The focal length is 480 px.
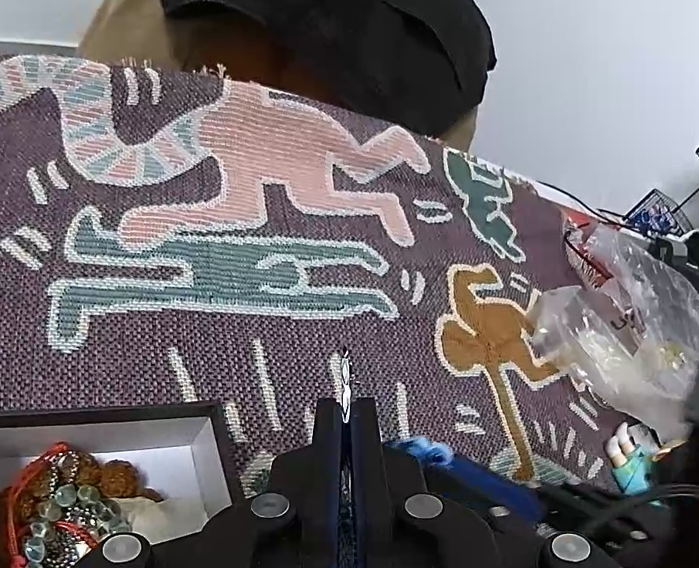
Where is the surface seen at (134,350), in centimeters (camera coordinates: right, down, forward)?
(-11.0, 3.4, 22.4)

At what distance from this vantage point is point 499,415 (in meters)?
0.321

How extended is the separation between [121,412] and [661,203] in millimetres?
815

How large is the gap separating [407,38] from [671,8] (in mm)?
713

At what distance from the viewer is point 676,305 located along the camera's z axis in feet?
1.351

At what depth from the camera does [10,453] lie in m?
0.143

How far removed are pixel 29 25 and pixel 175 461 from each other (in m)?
1.649

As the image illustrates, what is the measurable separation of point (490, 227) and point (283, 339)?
0.278 meters

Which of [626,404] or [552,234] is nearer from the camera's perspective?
[626,404]

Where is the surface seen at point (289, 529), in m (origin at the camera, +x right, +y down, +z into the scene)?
(-0.011, 0.043, 0.076)

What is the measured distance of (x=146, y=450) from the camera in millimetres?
185

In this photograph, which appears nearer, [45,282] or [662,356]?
[45,282]

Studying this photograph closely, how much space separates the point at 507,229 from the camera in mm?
475

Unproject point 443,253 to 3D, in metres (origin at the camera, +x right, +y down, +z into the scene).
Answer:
(0.080, -0.026, 0.400)

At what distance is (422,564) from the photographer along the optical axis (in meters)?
0.069

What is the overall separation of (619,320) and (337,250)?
0.282 meters

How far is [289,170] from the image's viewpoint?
362 mm

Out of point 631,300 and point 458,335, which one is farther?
point 631,300

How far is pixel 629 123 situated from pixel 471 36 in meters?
0.517

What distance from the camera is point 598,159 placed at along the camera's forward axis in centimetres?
91.7

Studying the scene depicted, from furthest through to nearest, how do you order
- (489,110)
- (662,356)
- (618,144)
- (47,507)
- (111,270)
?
(489,110), (618,144), (662,356), (111,270), (47,507)

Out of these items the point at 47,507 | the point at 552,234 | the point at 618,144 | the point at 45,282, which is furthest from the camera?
the point at 618,144

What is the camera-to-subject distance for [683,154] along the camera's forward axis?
742 millimetres
